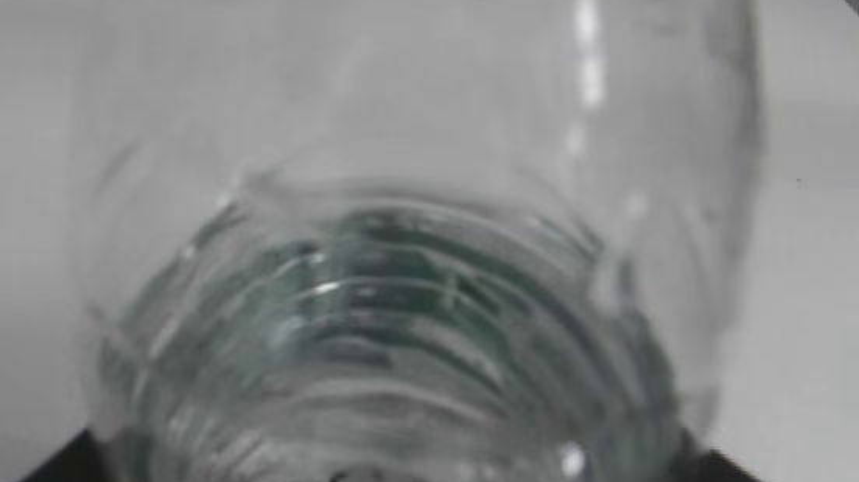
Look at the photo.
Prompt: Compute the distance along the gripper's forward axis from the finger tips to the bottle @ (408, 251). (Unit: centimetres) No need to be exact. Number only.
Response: 9

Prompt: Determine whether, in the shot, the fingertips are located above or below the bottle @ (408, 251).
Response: below

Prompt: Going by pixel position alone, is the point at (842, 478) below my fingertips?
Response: yes

